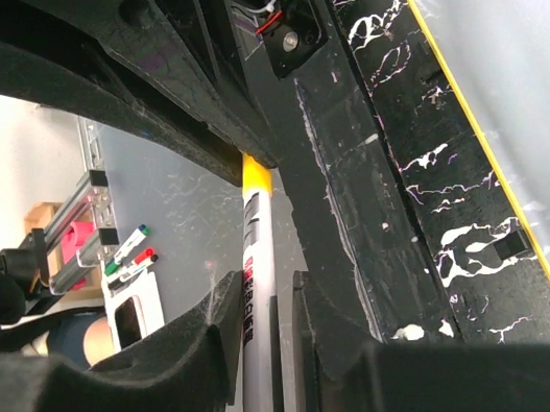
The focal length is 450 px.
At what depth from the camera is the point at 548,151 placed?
0.803 ft

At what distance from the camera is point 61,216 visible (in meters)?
0.884

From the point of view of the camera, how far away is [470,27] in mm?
295

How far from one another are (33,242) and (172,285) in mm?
478

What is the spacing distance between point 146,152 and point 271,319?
607mm

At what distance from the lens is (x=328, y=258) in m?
0.424

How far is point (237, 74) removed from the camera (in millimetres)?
165

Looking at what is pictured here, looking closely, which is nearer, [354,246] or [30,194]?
[354,246]

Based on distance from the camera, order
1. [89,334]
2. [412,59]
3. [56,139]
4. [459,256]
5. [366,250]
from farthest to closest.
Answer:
[56,139] → [89,334] → [366,250] → [412,59] → [459,256]

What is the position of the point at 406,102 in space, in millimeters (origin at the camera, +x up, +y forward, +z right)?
(84, 369, 108)

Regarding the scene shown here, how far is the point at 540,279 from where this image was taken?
290mm

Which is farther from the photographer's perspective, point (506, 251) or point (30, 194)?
point (30, 194)

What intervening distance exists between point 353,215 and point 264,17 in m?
0.241

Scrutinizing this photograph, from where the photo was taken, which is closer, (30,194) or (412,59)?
(412,59)

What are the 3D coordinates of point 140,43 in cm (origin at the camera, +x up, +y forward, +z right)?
(4.4, 12.7, -3.7)

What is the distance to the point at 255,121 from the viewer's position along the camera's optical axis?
0.543 feet

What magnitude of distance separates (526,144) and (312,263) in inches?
8.97

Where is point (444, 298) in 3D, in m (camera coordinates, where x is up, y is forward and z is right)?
(-0.072, 0.342, 0.131)

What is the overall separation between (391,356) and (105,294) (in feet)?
2.670

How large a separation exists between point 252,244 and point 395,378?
4.58 inches

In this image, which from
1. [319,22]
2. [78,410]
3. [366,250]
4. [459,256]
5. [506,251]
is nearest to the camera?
[78,410]

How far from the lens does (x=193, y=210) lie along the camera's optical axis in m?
0.594

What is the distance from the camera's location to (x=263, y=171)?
0.563 ft
